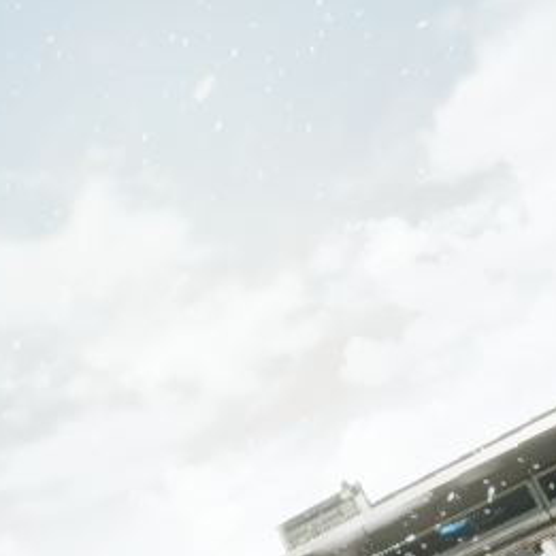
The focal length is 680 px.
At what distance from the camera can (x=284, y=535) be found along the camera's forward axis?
61.6 feet

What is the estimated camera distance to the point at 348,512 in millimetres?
18346

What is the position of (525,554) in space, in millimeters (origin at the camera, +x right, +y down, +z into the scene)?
(3858, 4538, 11604)

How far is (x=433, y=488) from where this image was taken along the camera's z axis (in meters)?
15.0

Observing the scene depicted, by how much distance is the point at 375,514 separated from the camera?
15.5 meters

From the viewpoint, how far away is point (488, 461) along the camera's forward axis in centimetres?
1470

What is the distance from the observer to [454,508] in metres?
14.1

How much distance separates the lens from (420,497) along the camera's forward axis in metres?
15.0

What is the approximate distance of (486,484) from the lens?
46.3ft

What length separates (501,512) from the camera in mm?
20424
